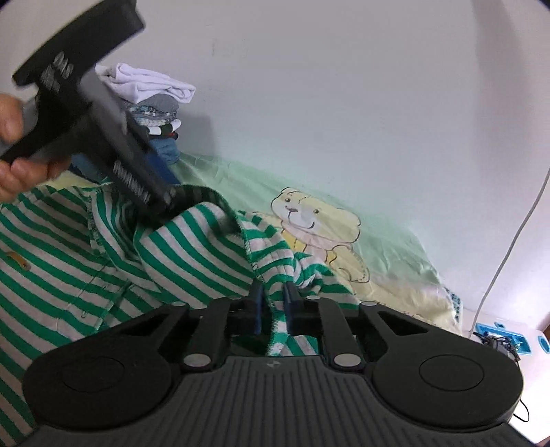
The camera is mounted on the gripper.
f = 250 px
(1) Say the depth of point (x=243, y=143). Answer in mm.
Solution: Depth: 477mm.
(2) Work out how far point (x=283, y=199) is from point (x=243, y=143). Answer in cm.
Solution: Estimated: 15cm.
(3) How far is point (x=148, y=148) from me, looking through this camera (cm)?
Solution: 21cm from the camera.
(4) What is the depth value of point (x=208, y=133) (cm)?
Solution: Approximately 47cm.
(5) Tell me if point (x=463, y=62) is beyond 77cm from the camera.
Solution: No
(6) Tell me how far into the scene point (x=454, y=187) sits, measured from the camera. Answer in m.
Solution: Depth: 0.43m.
